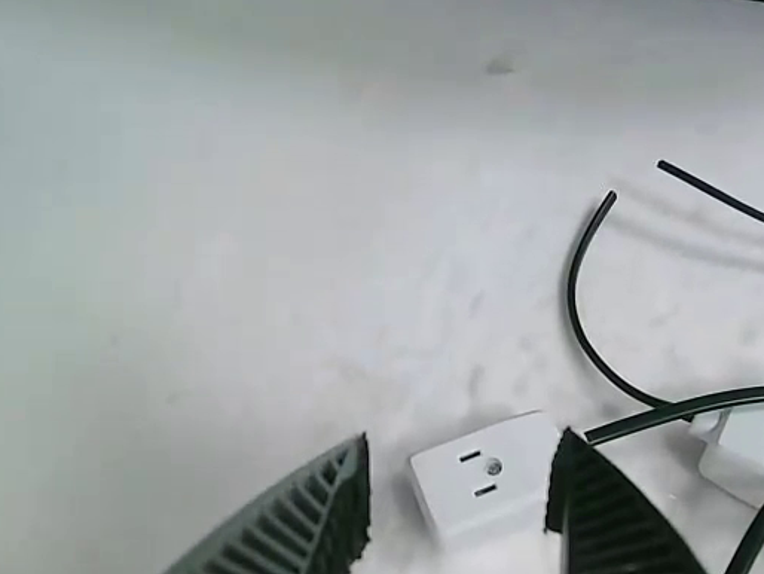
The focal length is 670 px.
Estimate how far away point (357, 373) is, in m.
0.22
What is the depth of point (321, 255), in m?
0.24
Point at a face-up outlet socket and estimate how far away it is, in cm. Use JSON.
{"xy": [482, 479], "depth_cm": 18.1}
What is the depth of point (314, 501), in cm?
10.7
